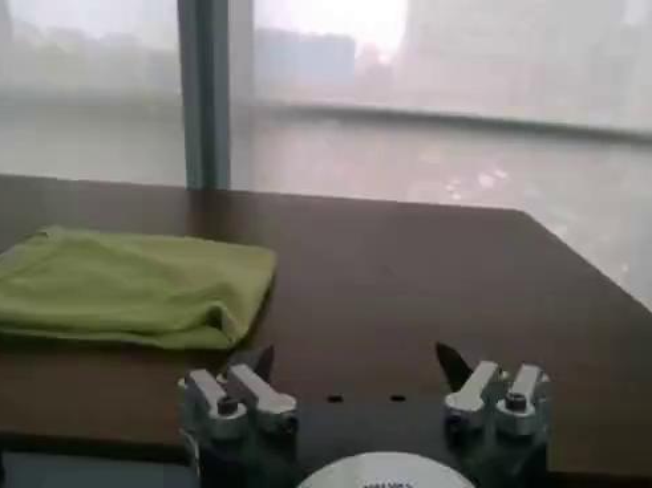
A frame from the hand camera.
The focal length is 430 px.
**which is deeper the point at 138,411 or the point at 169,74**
point at 169,74

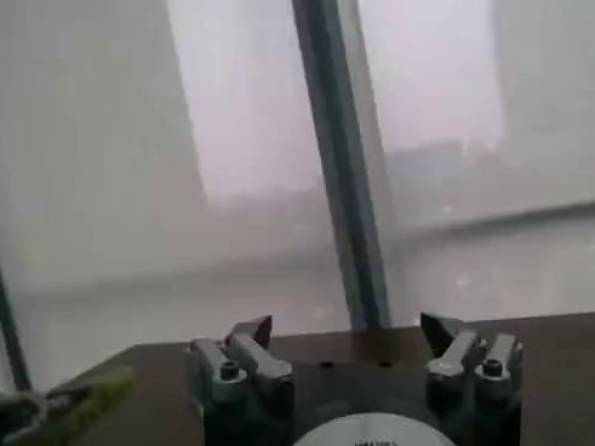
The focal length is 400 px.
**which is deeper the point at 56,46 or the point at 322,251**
point at 56,46

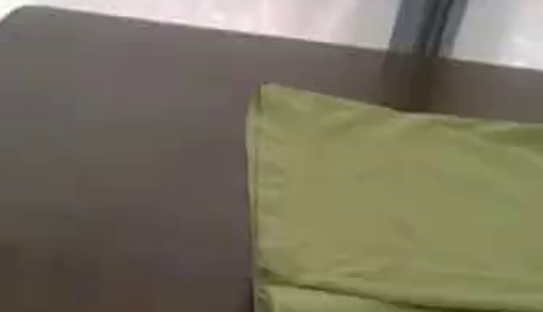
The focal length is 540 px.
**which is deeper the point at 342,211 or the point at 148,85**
point at 148,85

